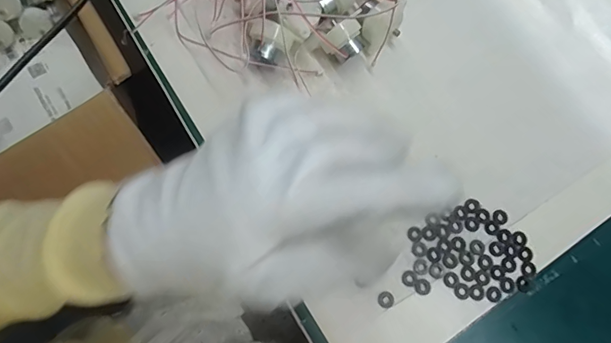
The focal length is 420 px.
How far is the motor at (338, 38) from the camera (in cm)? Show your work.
Endpoints: (319, 45), (363, 45)
Real span ≈ 3.3 cm
Span in the image = 363 − 319 = 44 px
Distance from the camera = focal length × real span ÷ span in the image = 420 × 3.3 ÷ 44 = 31.5 cm
